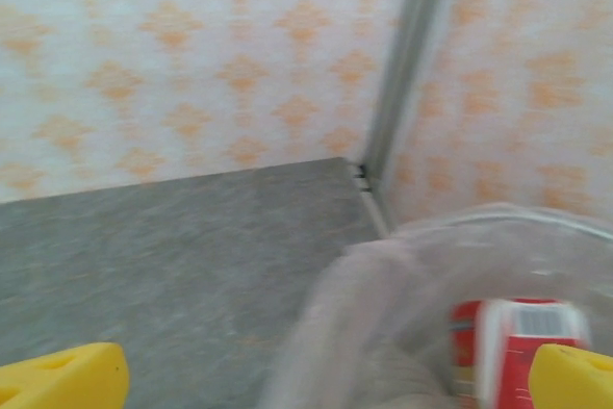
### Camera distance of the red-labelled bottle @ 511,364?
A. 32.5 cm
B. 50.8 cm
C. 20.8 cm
C

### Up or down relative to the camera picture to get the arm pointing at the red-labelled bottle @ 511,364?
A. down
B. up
A

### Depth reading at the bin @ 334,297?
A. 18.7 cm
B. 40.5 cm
A

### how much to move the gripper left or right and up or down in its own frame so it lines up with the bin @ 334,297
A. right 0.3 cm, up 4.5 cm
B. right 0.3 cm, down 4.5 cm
B

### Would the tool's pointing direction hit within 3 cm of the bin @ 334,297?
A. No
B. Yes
A

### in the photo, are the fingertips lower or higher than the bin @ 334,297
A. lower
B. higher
A

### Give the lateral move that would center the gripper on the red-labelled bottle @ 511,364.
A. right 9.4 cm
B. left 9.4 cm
A

